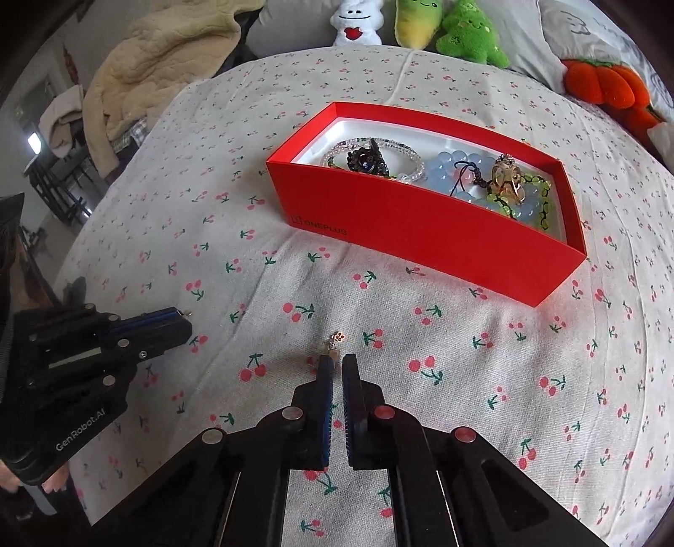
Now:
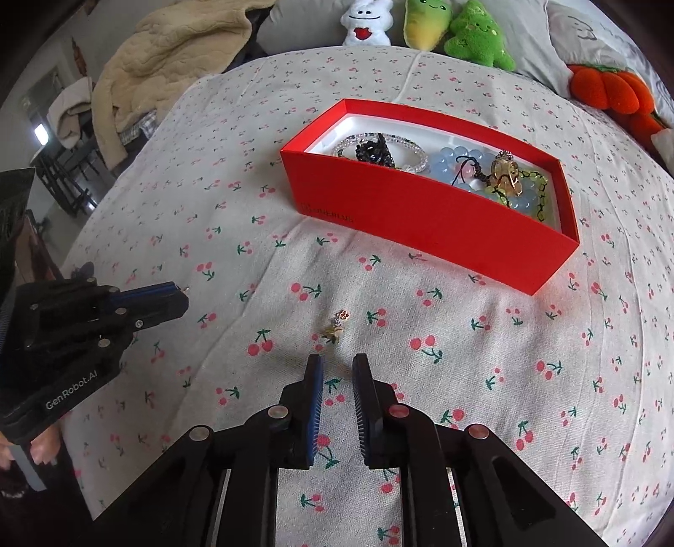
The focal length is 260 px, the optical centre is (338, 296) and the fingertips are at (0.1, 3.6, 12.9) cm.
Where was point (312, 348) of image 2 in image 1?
[306, 372]
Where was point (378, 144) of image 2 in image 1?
[371, 150]
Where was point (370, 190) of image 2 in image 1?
[362, 202]
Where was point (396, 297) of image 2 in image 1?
[393, 316]
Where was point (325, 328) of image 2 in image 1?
[320, 351]
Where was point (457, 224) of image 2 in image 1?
[456, 236]
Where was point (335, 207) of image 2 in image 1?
[326, 219]
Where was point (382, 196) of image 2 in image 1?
[376, 208]
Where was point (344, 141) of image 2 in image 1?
[335, 147]
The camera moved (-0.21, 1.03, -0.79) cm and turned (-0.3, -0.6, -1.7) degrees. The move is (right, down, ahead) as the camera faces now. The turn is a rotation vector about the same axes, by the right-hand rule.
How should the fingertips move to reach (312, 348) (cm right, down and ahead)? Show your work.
Same point in image 1: (306, 372)
Lens distortion: too large to triangulate
Estimated depth ≈ 13.7 cm
Right of the camera = (x - centre x) × depth / focal length = (312 - 338) × 13.7 / 260 = -1.4 cm
Down from the camera = (y - centre y) × depth / focal length = (348 - 296) × 13.7 / 260 = 2.7 cm
Offset = (right, down, depth) - fingertips = (-1.4, 2.7, 13.7) - (0.1, 3.6, 12.9) = (-1.5, -0.9, 0.8) cm
Would closing now pinch that exact spot? maybe
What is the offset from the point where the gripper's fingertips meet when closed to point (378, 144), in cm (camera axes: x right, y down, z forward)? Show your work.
Same point in image 1: (371, 150)
Lens distortion: too large to triangulate
Estimated depth ≈ 13.5 cm
Right of the camera ≈ 2.4 cm
Down from the camera ≈ -9.1 cm
Offset = (right, down, depth) - fingertips = (2.4, -9.1, 13.5) - (0.1, 3.6, 12.9) = (2.3, -12.7, 0.6) cm
Would closing now pinch that exact spot? no
